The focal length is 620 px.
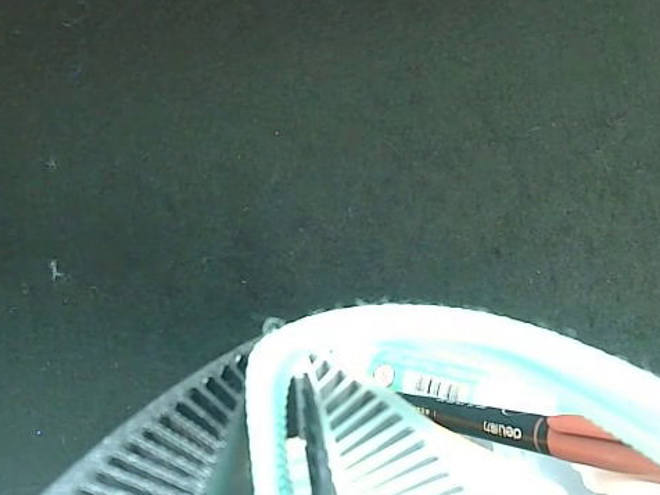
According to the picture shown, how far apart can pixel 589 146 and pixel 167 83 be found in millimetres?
181

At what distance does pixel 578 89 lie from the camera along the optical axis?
0.26m

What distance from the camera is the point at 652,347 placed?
0.848ft

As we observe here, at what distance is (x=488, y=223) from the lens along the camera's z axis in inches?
10.29

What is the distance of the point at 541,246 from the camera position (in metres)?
0.26

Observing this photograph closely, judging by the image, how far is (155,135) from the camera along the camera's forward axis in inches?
10.71

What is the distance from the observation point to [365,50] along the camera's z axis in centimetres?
26.7

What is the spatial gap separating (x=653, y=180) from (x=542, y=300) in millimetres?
68

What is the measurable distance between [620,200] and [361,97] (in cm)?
11.7

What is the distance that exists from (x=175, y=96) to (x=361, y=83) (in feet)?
0.26

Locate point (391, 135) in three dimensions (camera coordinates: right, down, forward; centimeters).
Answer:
(2.6, -4.8, 26.5)

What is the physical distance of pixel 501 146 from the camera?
0.26 m

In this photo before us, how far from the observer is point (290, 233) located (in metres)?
0.27

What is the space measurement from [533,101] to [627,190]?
5.4 centimetres

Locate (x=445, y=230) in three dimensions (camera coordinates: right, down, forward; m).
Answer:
(0.049, -0.007, 0.262)

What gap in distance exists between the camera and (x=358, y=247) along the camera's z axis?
26.5 centimetres

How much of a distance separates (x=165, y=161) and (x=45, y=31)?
0.253ft

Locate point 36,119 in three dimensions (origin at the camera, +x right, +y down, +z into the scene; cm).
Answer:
(-12.6, -5.5, 27.4)
